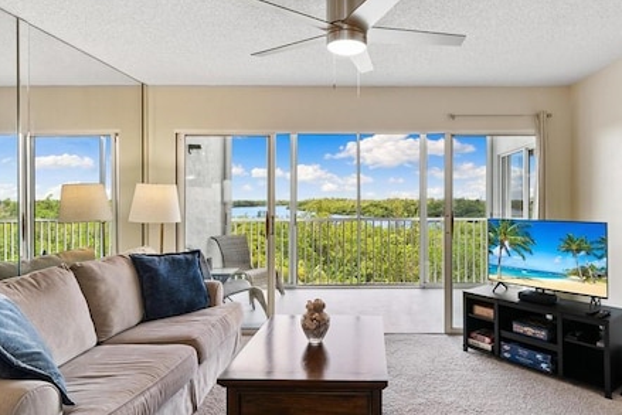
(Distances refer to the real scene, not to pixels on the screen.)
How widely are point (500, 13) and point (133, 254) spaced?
299cm

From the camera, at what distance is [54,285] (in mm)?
2630

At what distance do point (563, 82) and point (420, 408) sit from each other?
3119mm

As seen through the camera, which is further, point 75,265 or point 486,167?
point 486,167

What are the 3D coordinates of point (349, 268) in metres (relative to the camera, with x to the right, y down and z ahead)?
(0.57, 0.88, 6.36)

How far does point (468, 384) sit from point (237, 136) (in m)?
2.98

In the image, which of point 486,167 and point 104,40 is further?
point 486,167

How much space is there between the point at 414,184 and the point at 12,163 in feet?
14.9

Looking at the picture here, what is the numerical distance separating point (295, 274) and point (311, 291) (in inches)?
13.9

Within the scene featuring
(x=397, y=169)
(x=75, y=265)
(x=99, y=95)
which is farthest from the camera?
(x=397, y=169)

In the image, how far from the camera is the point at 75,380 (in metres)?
2.19

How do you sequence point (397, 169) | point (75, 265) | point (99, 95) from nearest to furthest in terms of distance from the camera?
1. point (75, 265)
2. point (99, 95)
3. point (397, 169)

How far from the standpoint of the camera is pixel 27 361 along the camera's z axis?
6.24ft

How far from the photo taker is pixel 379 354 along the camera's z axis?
89.4 inches

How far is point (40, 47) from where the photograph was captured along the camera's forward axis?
3.18 m

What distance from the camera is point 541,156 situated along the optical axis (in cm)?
394

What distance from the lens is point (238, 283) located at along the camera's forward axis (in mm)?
4338

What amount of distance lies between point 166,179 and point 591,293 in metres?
3.76

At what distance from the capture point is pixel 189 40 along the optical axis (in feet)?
10.1

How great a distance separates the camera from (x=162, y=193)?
400 centimetres

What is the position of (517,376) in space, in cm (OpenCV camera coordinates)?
(149, 122, 305)

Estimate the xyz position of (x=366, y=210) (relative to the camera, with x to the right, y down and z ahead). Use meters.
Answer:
(0.81, 0.04, 6.28)
